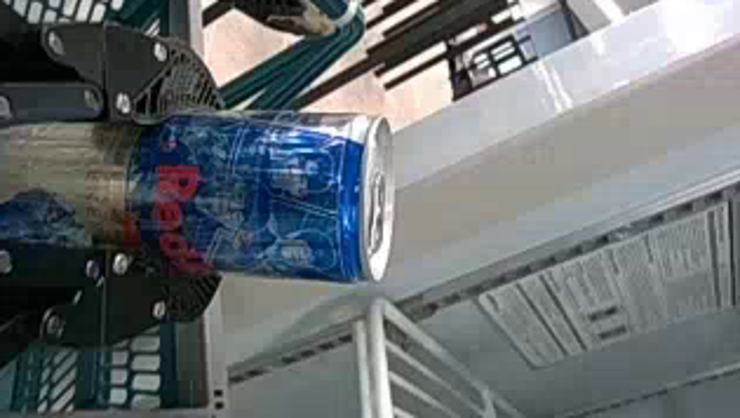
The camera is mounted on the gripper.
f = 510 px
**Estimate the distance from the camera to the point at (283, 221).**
13.1 centimetres

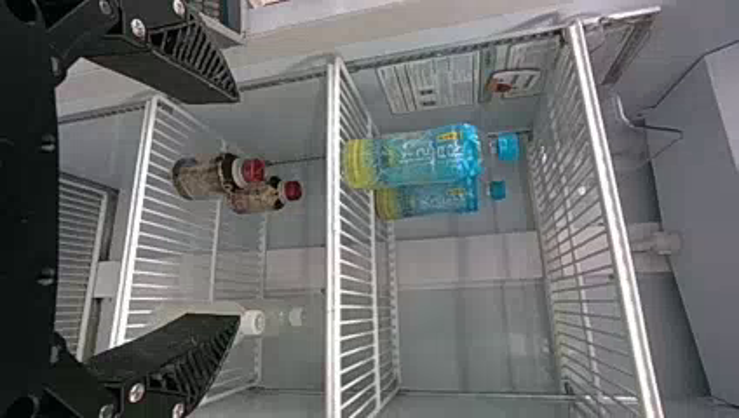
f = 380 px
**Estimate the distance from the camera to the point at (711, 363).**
55.3 centimetres

